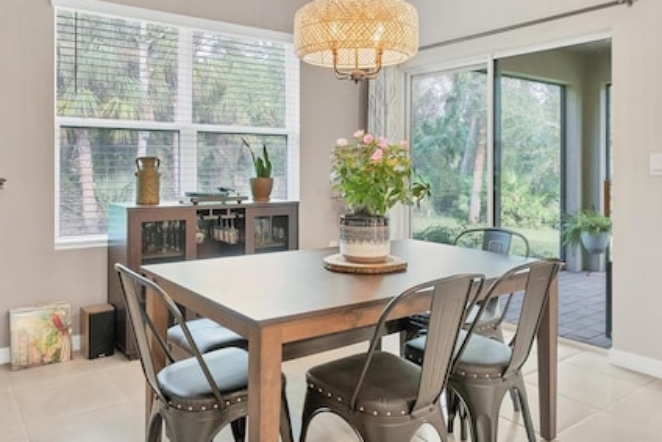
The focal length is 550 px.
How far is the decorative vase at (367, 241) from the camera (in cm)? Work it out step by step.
Edge pixels: (339, 238), (390, 238)
Actual size: about 21.1 cm
Size in pixels = 390 - 339 = 51 px
Distance = focal length * actual size / size in pixels = 550 * 21.1 / 51 = 227.5 cm
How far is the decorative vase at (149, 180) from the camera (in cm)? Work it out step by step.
Edge pixels: (146, 155), (146, 205)
Actual size: about 32.5 cm
Size in pixels = 205 - 155 = 50 px
Distance = focal length * actual size / size in pixels = 550 * 32.5 / 50 = 357.5 cm
